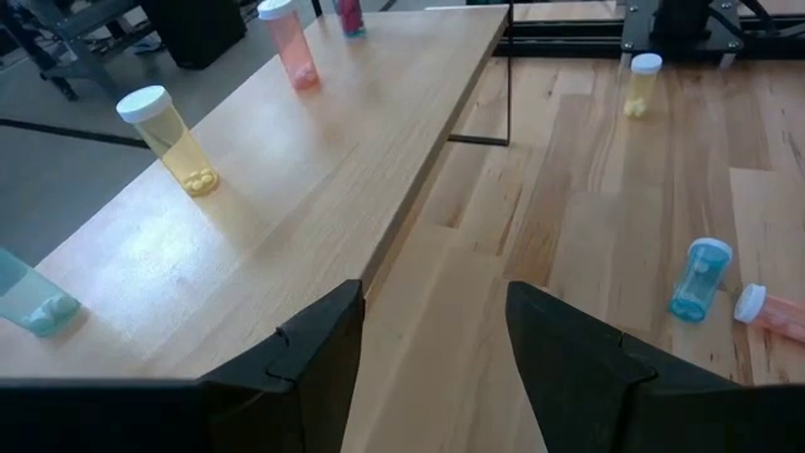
> If a bug swapped left and right in a detector, which object would it wrongly call the right one, the pink bottle near [767, 312] or the yellow bottle near [146, 111]?
the yellow bottle
> Would shifting the yellow bottle near [146, 111] a little to the right in the picture bring it closer to the pink bottle near [767, 312] there?
yes
> If the items were listed from top to bottom as they appear in the image, would the yellow bottle near [146, 111] come before the pink bottle near [767, 312]?
yes
